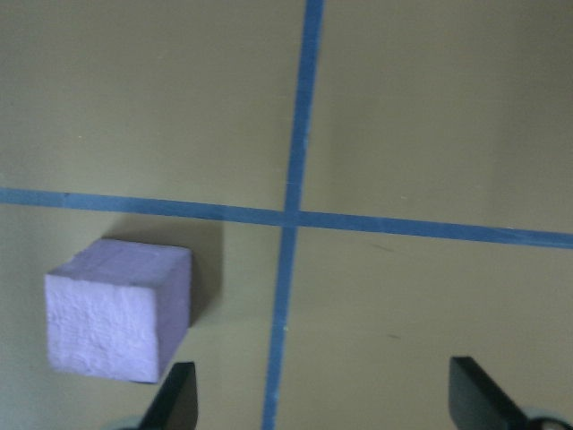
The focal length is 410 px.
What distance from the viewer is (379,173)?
24.6 centimetres

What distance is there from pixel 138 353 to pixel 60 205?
0.365 ft

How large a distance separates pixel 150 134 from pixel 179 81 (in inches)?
1.41

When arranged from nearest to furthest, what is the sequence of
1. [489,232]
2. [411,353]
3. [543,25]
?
[543,25] < [489,232] < [411,353]

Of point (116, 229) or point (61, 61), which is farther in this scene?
point (116, 229)

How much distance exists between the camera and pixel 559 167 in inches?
9.53

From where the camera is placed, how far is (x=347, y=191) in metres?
0.249

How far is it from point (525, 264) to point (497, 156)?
0.073m

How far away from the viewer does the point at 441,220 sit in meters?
0.253

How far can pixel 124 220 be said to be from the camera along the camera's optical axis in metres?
0.259

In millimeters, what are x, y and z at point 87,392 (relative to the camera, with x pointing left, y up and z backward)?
(145, -128, -296)

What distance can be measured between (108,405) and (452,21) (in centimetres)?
33.4

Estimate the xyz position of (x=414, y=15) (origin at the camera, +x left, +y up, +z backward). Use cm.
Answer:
(-6.6, 10.7, -22.1)

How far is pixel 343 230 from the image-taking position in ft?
0.841

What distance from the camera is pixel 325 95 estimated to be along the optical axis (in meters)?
0.234

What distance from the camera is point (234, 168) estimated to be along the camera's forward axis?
248 mm

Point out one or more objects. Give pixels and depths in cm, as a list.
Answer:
- block [121, 310]: 20.4 cm

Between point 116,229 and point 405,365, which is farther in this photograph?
point 405,365
